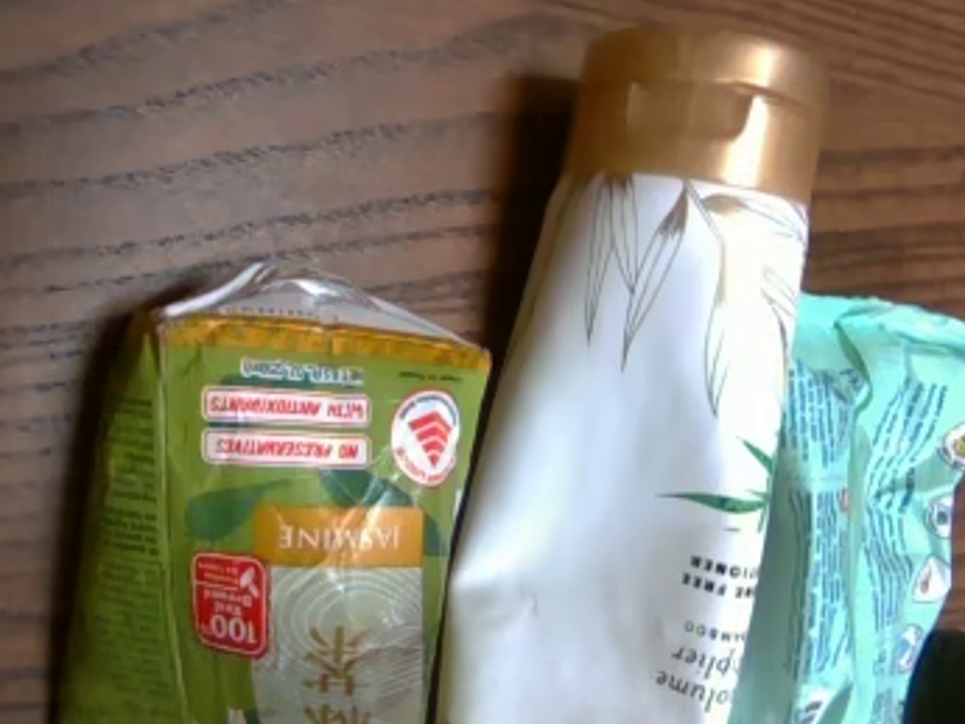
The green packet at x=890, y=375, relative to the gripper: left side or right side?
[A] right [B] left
[A] right
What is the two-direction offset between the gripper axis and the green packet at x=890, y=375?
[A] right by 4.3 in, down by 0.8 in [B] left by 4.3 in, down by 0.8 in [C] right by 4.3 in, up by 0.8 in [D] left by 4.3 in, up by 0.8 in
[A] right by 4.3 in, down by 0.8 in
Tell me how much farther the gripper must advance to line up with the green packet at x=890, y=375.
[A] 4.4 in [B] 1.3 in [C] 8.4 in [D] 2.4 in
[A] 4.4 in
